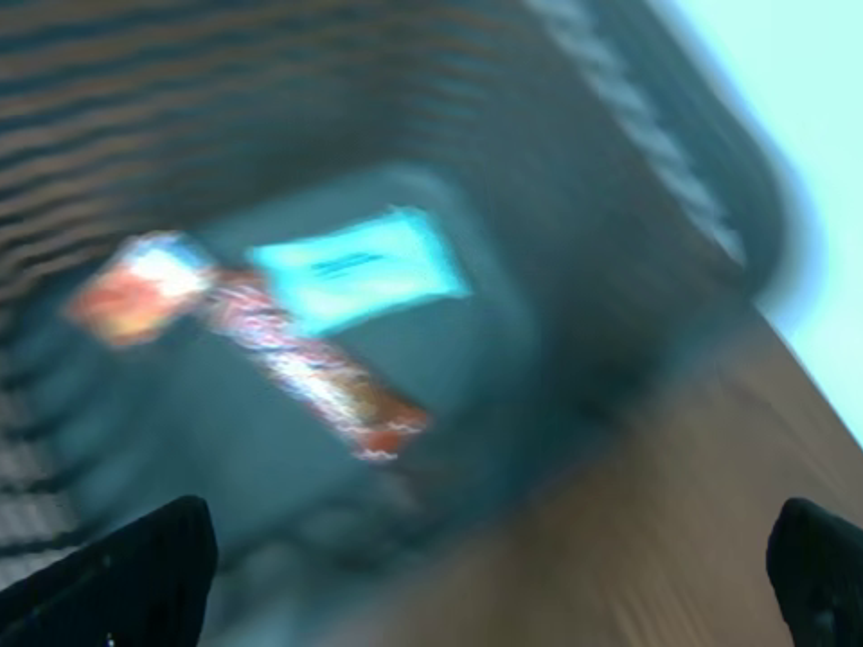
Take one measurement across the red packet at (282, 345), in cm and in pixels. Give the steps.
Physical size ≈ 17.9 cm
Endpoints: (214, 290), (402, 443)
Size in pixels = √((402 − 214)² + (443 − 290)²) = 242 px
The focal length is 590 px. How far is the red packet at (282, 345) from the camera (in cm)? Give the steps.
Distance = focal length × physical size ÷ size in pixels = 590 × 17.9 ÷ 242 = 43.6 cm
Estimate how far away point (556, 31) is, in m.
0.355
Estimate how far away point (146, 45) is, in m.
0.288
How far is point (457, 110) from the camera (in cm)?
45.6
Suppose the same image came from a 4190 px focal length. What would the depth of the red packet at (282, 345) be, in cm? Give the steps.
Distance = focal length × physical size ÷ size in pixels = 4190 × 17.9 ÷ 242 = 309.9 cm
